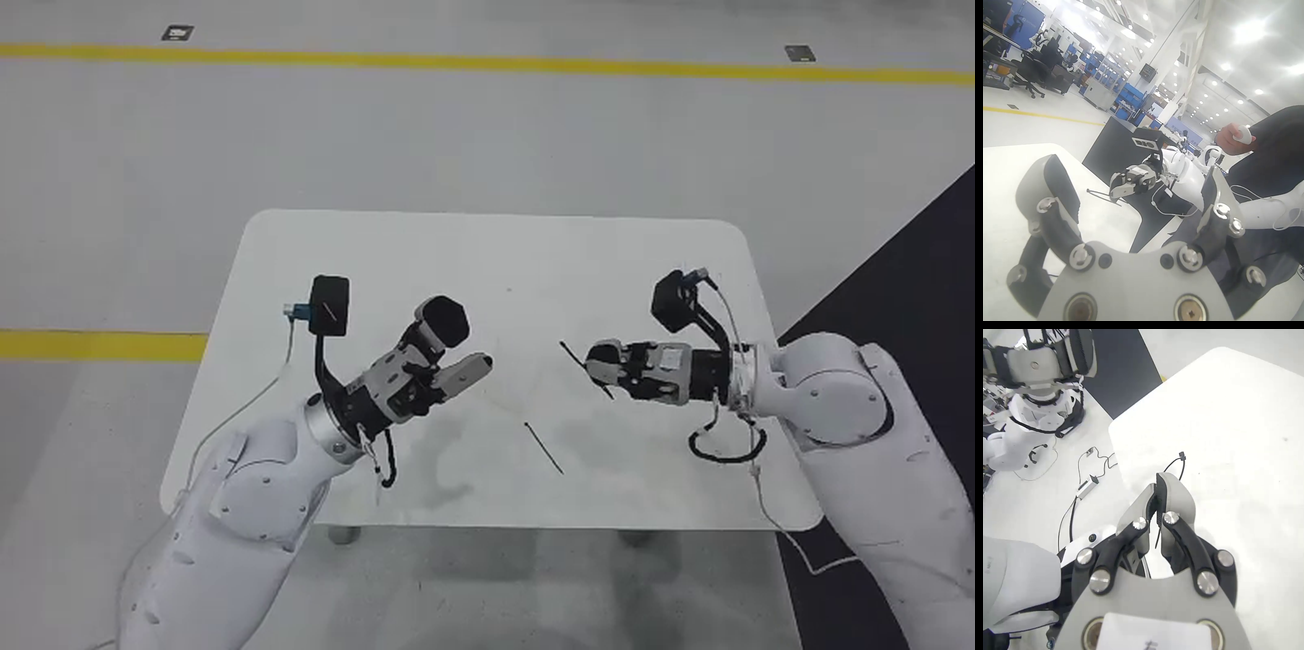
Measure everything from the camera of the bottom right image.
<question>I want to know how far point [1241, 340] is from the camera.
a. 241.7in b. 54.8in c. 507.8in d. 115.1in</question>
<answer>b.</answer>
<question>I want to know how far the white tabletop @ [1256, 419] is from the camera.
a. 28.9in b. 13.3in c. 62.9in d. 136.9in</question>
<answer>b.</answer>
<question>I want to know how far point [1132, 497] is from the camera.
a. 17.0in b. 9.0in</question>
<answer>a.</answer>
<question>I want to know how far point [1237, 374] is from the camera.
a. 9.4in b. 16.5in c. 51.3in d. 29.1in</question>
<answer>b.</answer>
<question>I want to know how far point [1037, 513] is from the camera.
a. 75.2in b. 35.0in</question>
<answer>a.</answer>
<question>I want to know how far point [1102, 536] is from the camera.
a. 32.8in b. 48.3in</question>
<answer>a.</answer>
